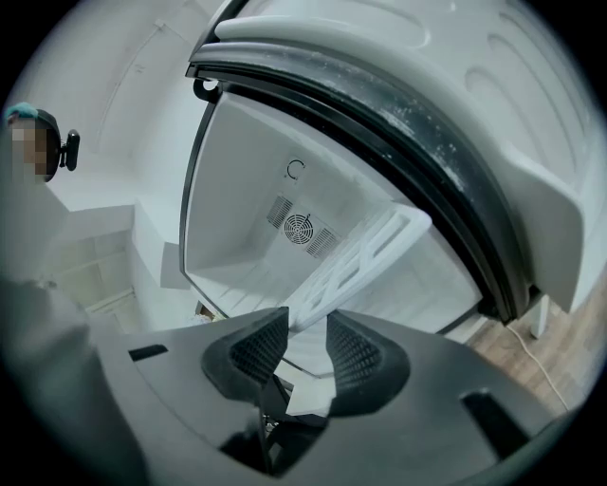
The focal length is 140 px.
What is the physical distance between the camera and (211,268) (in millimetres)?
327

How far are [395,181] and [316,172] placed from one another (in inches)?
9.06

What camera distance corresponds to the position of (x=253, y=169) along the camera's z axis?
0.836 feet

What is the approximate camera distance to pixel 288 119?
0.10 meters

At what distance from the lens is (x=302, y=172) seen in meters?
0.31

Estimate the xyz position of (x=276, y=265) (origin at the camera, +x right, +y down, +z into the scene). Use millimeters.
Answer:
(-84, 74, 436)

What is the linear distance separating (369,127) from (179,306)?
5.088 ft

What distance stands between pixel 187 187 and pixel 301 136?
7.29 inches

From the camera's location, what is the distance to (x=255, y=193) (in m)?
0.32

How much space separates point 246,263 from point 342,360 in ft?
1.23

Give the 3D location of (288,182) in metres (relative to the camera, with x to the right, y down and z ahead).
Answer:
(-0.035, -0.141, 0.327)

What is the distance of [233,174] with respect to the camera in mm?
222

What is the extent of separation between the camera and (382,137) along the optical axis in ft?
0.20

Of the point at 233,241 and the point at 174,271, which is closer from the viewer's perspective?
the point at 233,241

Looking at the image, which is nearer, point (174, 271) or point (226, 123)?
point (226, 123)

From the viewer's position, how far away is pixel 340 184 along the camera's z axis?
0.29 m

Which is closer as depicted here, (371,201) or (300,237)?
(371,201)

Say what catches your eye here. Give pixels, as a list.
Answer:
- shelf (365, 255)
